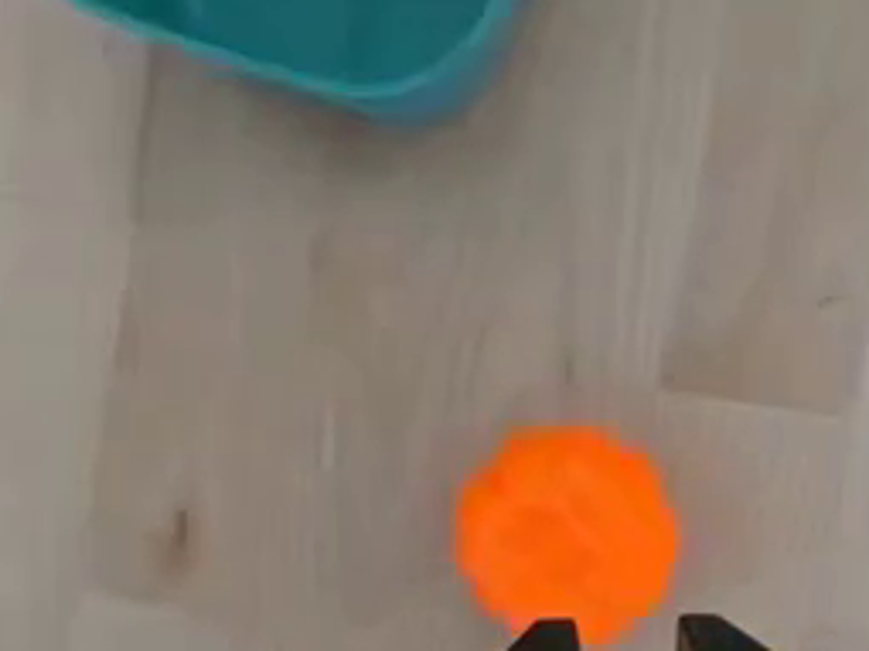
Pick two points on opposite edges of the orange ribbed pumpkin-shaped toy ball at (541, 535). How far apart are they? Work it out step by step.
Physical size ≈ 5.3 cm
Edge pixels: (458, 535), (676, 535)
Size in the image = 676 - 458 = 218 px
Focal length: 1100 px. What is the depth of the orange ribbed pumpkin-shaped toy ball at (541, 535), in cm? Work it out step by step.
Depth = focal length * physical size / size in the image = 1100 * 5.3 / 218 = 26.7 cm
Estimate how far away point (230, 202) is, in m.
0.298
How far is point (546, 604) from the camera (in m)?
0.269
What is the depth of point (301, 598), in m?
0.301
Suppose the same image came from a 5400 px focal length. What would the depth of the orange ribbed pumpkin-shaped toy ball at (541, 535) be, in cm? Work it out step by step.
Depth = focal length * physical size / size in the image = 5400 * 5.3 / 218 = 131.3 cm
